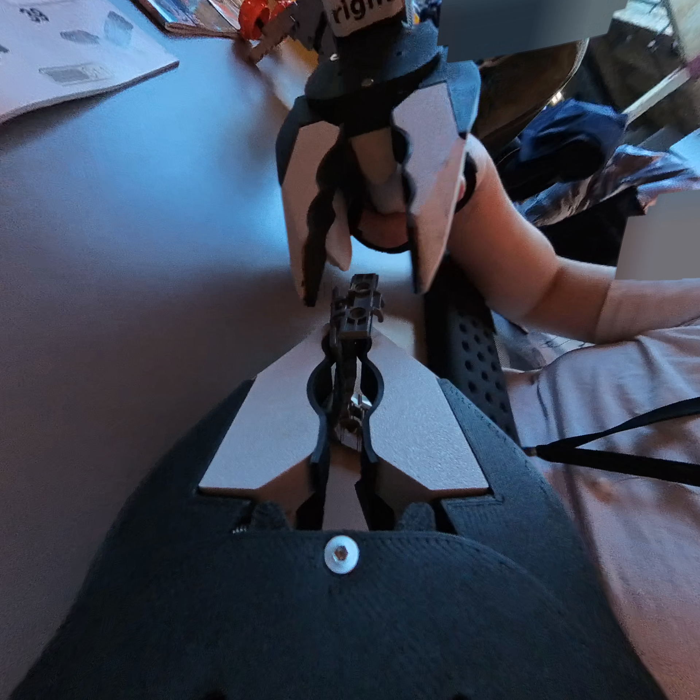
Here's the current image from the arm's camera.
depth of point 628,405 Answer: 268 millimeters
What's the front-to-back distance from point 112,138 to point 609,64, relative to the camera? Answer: 4533 millimeters
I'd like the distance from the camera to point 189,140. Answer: 194 millimeters
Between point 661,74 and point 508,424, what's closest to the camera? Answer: point 508,424
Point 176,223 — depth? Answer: 162 millimeters
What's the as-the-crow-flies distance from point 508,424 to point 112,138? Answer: 335 millimeters
